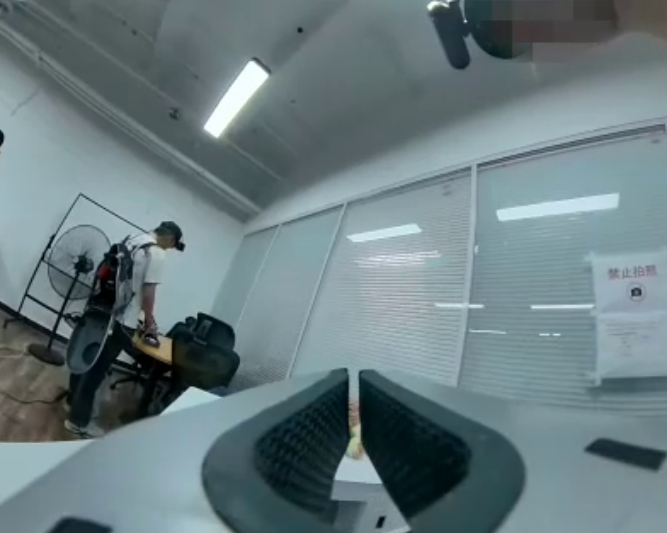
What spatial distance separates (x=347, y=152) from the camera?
2.786 metres

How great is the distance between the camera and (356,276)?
1880mm

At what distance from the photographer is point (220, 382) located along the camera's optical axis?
1.780m

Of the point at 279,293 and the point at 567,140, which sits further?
the point at 279,293

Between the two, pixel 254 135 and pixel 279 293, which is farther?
pixel 254 135

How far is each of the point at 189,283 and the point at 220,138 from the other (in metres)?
2.205

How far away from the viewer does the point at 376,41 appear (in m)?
1.946

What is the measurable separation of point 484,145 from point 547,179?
0.553m

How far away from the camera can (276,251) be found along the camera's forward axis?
3061 millimetres

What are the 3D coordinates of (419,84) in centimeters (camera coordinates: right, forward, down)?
(88.8, 221.2, -191.0)

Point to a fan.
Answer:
(65, 269)

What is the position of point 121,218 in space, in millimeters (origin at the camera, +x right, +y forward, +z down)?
(-3047, 3103, -610)

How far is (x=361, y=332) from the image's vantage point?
1641 millimetres

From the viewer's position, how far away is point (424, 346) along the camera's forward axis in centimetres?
128.6

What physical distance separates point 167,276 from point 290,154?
8.967 feet

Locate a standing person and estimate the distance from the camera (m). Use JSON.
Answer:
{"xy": [140, 298], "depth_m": 1.915}

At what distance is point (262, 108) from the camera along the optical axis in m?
3.253

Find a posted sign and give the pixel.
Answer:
(635, 315)

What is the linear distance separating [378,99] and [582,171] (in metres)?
2.335
